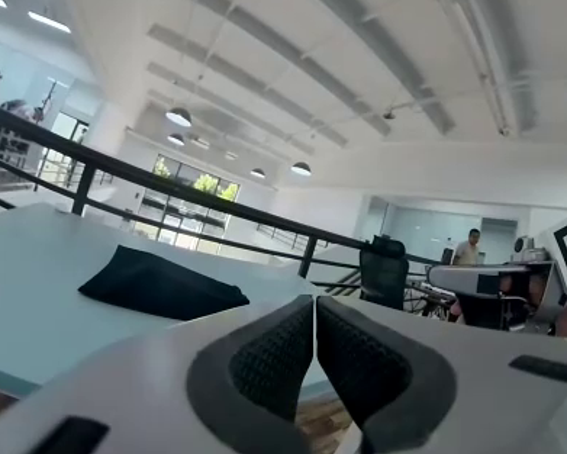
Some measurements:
Tell me the distance from the camera to the surface at (338, 154). In m, please. Roughly 6.46 metres from the viewpoint.
Please report the distance between the lens and the surface at (234, 173). In m, please. I'd say 7.12 metres.
Given the surface at (210, 68) and the surface at (514, 163), return the one closer to the camera. Looks like the surface at (514, 163).
Along the viewing direction, how far away is the surface at (429, 134), in m? It's 3.98 metres away.
The surface at (279, 144) or the surface at (421, 137), which one's closer? The surface at (421, 137) is the nearer one.
